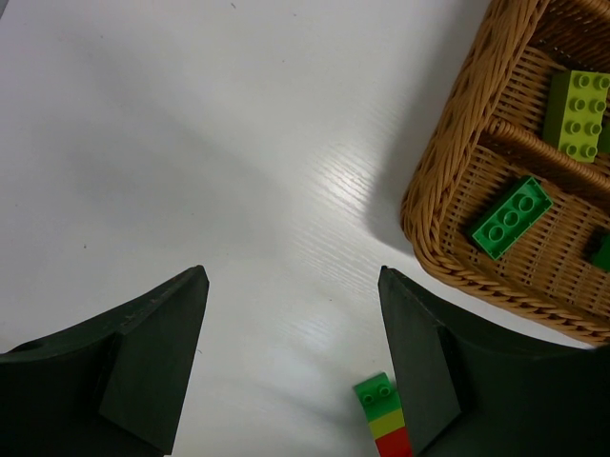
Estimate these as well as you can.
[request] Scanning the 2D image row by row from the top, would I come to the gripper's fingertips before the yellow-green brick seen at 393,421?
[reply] Yes.
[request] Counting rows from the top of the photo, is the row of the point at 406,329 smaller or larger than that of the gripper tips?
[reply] The row number is larger for the point at 406,329.
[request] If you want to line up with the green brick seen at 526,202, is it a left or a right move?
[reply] I'm going with right.
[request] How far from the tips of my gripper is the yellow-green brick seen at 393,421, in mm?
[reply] 219 mm in a straight line.
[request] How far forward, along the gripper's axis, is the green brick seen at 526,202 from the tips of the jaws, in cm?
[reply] Approximately 12 cm.
